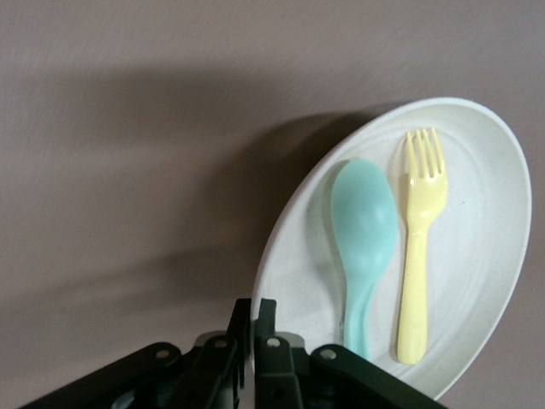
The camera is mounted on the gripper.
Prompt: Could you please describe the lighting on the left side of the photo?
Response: Dim, with soft dark shadows

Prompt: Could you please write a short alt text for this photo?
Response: A black gripper holds the edge of a tilted white plate with a teal spoon and a yellow fork on it.

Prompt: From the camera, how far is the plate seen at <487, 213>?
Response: 8.8in

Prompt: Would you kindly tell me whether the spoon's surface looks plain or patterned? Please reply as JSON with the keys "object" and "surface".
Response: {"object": "spoon", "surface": "plain"}

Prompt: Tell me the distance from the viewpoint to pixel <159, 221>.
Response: 6.6in

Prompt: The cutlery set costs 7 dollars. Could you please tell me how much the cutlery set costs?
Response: The cutlery set costs 7 dollars.

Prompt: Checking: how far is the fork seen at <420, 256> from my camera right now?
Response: 8.1in

